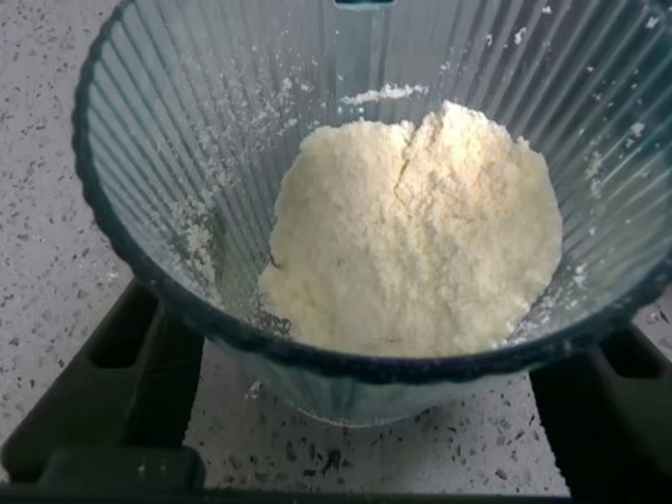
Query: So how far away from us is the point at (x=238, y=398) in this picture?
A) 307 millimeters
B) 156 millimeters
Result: B
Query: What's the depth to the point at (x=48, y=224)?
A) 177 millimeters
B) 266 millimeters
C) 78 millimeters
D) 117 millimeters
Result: A
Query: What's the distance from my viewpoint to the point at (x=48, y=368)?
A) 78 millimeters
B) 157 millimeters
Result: B
